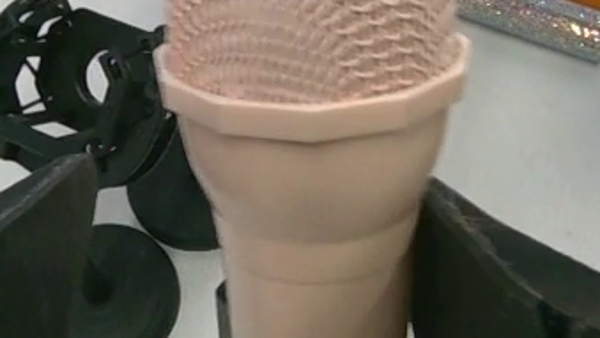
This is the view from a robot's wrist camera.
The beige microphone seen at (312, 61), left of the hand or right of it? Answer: right
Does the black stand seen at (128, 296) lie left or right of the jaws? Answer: left
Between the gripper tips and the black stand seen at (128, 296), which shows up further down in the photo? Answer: the black stand seen at (128, 296)
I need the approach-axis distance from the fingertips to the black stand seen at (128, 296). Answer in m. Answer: 0.119 metres
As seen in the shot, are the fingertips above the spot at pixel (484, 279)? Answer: yes
